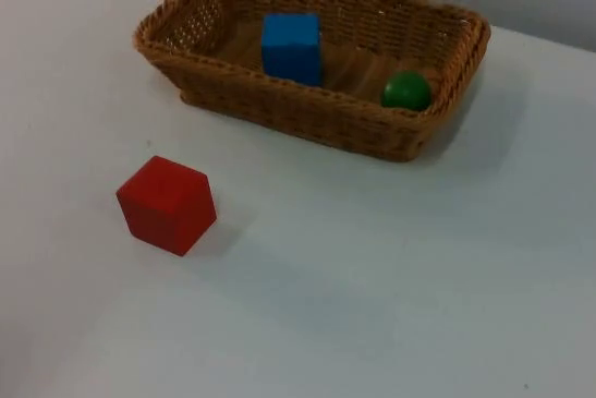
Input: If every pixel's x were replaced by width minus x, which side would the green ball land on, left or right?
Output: left
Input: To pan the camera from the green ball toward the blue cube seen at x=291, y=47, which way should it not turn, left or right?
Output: right
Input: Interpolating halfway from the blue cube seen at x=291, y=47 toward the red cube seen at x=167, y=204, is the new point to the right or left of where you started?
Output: left
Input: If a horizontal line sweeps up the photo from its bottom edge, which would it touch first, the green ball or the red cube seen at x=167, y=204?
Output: the red cube
